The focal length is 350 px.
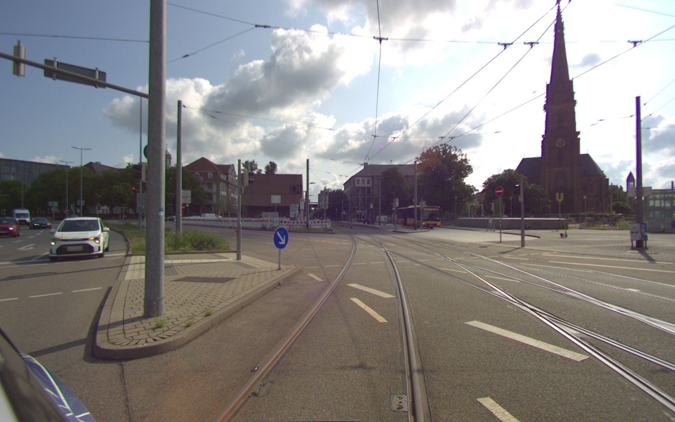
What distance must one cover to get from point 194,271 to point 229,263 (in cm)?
181

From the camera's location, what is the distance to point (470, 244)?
20.6m

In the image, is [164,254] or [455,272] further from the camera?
[164,254]

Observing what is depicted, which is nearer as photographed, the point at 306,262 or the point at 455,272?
the point at 455,272

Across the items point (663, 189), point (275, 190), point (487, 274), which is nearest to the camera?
point (487, 274)

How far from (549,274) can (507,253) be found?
6037mm

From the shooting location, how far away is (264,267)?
1031cm

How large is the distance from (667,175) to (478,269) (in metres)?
15.0

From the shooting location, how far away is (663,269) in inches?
415

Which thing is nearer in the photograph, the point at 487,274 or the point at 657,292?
the point at 657,292

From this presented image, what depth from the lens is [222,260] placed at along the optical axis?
472 inches

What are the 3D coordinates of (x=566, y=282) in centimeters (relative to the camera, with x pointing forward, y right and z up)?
(820, 548, -166)

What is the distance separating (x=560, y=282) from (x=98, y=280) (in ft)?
35.3

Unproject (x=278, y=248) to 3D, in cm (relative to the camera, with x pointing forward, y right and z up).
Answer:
(1714, -263, -186)

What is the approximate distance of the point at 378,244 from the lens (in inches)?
779

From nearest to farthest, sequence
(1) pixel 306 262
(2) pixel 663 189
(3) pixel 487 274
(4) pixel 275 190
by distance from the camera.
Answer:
(3) pixel 487 274, (1) pixel 306 262, (2) pixel 663 189, (4) pixel 275 190

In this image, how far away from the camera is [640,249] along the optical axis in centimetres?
1843

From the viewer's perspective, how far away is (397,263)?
37.3 ft

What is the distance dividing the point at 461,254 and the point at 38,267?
47.9ft

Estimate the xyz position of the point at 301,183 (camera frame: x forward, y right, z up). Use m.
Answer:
(52.12, -4.55, 3.78)

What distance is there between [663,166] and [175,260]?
2290 cm

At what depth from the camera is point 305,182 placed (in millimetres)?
52134

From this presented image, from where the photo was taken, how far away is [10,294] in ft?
21.8
